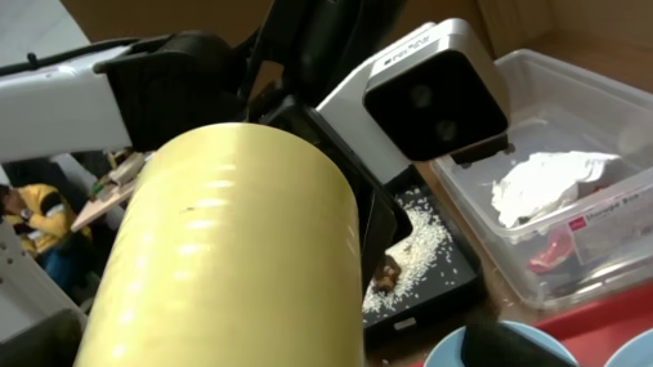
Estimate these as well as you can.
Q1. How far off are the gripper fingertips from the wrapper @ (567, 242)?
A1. ~0.378 meters

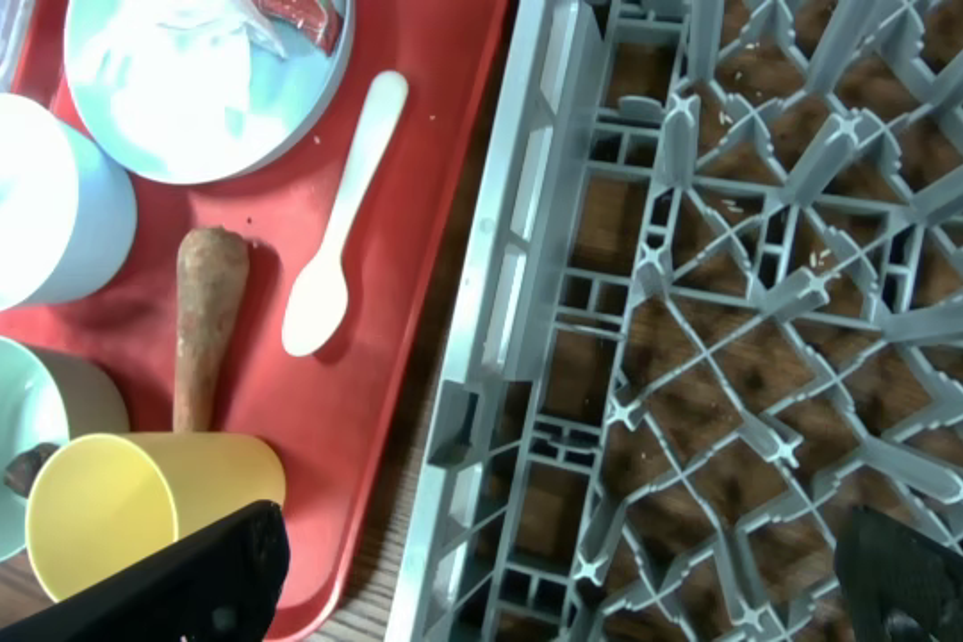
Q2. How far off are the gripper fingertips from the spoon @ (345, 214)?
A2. ~0.258 meters

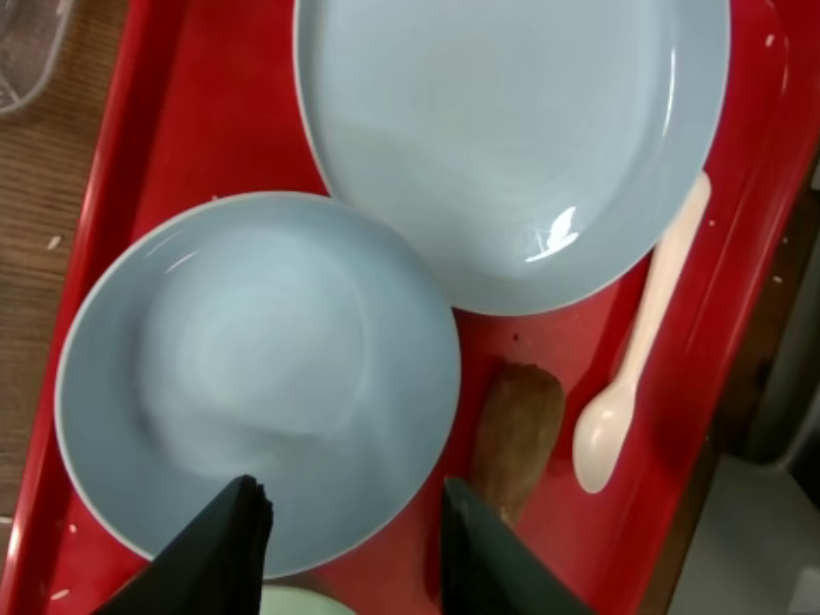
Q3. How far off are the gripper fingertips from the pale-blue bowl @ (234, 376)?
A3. ~0.116 meters

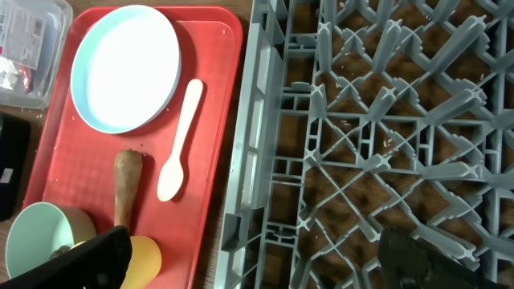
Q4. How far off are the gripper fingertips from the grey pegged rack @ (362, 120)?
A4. ~0.212 meters

